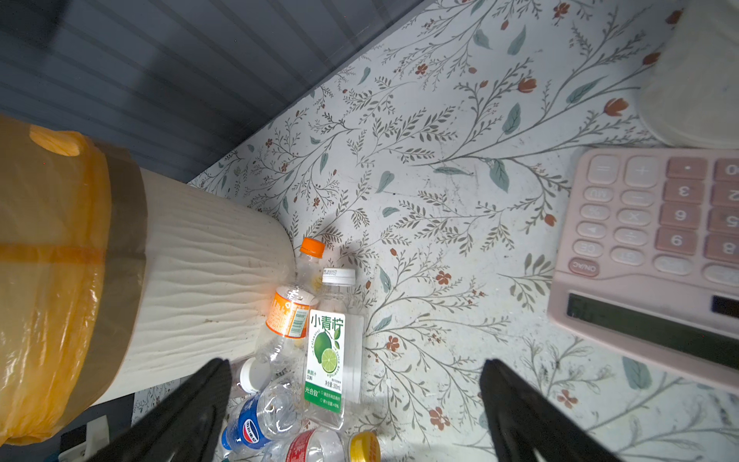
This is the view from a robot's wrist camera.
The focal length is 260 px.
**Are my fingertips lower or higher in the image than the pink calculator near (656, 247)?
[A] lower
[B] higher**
[A]

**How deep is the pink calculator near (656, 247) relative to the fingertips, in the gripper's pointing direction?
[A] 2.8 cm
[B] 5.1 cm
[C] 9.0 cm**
[C]

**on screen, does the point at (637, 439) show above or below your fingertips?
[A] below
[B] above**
[A]

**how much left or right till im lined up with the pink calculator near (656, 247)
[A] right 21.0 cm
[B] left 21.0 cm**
[A]

